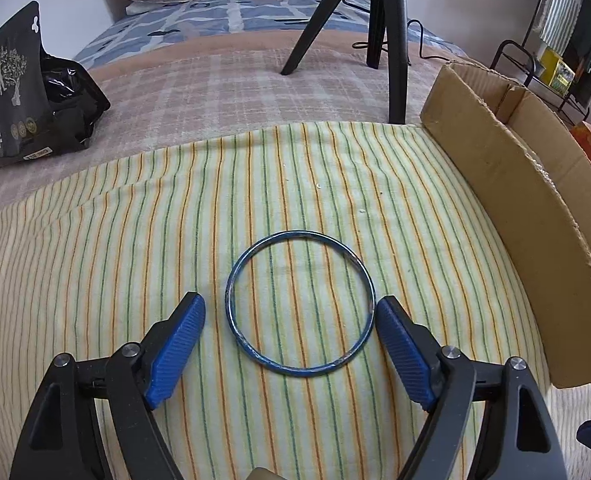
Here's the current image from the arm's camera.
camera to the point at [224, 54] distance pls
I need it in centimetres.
Roughly 24.3 centimetres.

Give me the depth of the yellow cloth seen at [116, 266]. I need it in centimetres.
Roughly 11.6 centimetres.

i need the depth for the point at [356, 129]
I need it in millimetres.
Roughly 175 millimetres.

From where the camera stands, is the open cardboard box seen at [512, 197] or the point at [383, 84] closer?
The open cardboard box seen at [512, 197].

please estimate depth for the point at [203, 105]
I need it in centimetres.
Roughly 18.7 centimetres.

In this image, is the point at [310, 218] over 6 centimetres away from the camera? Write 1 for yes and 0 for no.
1

